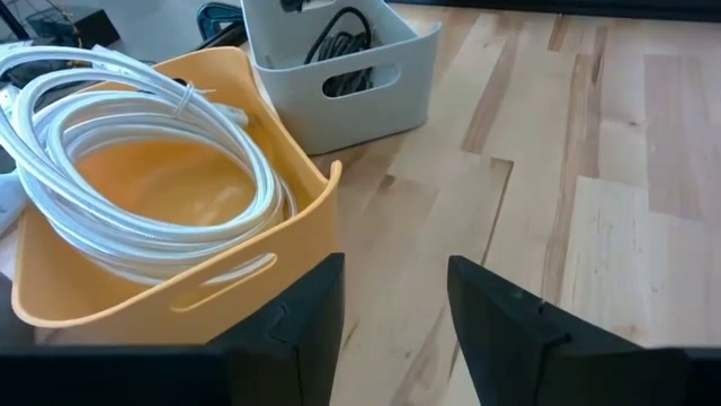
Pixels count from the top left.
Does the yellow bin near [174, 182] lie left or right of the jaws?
left

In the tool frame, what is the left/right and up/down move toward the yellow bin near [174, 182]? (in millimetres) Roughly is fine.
165 millimeters to the left; 27 millimeters down

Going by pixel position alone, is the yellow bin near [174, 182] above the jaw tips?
yes

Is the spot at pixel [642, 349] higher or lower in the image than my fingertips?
lower

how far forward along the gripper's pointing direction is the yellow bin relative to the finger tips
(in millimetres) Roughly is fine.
~186 millimeters

